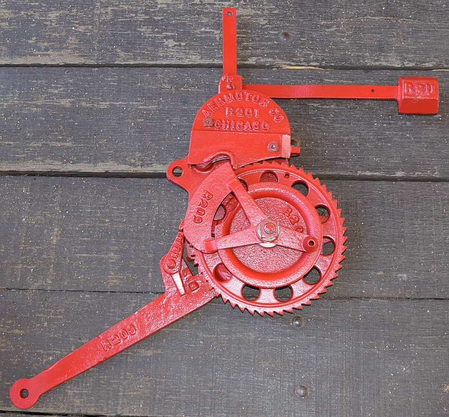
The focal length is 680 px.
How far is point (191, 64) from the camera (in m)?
0.907
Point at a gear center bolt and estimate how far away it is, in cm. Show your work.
Pixel: (267, 232)
Edges: (266, 247), (269, 219)
Size in the image = √((269 − 266)² + (247 − 219)²) = 28 px
Real size ≈ 3.3 cm
Distance = focal length × real size / size in the image = 680 × 3.3 / 28 = 80.1 cm
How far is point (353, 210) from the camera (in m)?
0.860
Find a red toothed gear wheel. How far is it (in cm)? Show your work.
Pixel: (271, 257)
Edges: (242, 310), (308, 173)
Size in the image = √((308 − 242)² + (310 − 173)²) = 152 px
Real size ≈ 18.2 cm
Distance = focal length × real size / size in the image = 680 × 18.2 / 152 = 81.4 cm
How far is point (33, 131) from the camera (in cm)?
90.0
